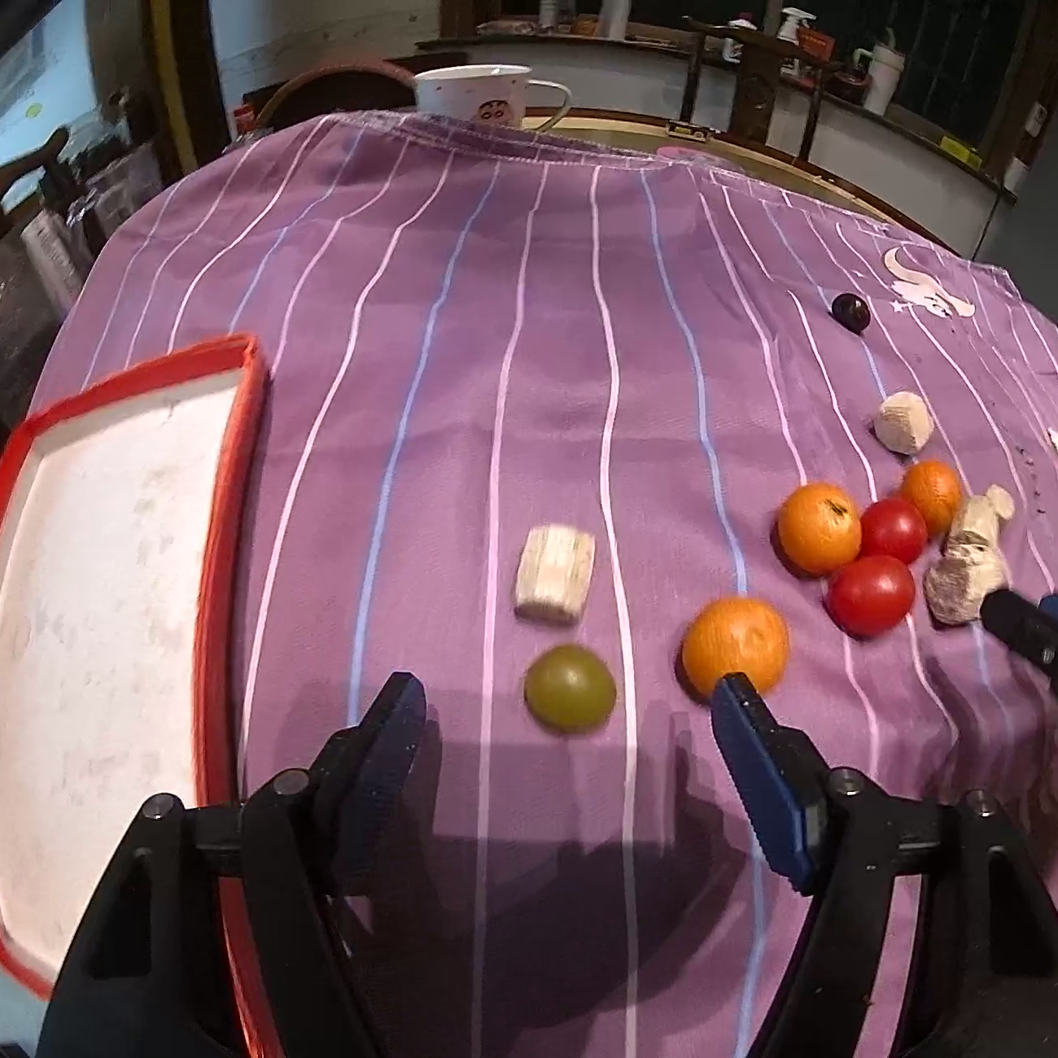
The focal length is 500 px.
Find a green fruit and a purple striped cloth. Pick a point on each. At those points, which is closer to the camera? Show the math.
Green fruit: at (569, 688), depth ≈ 13.5 cm
Purple striped cloth: at (505, 332), depth ≈ 22.3 cm
Comparison: 13.5 < 22.3
Closer: green fruit
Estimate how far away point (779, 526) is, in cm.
17.8
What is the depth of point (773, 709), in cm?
15.2
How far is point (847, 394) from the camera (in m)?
0.234
